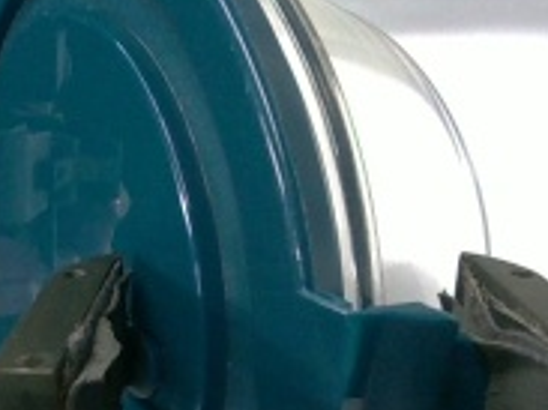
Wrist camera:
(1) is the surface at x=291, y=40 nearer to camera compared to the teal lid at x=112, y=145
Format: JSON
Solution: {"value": true}
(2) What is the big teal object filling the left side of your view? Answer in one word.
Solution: Lid
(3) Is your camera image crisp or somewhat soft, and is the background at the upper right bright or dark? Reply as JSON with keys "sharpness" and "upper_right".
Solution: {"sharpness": "somewhat soft", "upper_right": "bright"}
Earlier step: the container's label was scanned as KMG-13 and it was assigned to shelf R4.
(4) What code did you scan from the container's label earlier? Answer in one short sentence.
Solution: The label was scanned as KMG-13.
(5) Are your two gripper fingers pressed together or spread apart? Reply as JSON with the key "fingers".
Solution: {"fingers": "spread apart"}
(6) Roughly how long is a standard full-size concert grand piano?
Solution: About 2.7 metres
